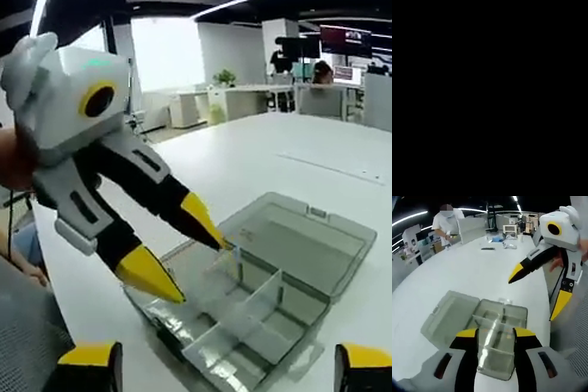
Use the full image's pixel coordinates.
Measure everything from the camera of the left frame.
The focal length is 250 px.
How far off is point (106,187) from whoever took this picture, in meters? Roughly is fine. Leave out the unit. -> 0.61
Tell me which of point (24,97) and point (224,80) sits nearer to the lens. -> point (24,97)
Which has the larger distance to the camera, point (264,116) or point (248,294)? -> point (264,116)
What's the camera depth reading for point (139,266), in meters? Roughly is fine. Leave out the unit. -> 0.15
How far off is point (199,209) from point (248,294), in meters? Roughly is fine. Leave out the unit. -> 0.12
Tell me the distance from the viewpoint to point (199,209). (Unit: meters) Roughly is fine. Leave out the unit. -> 0.19
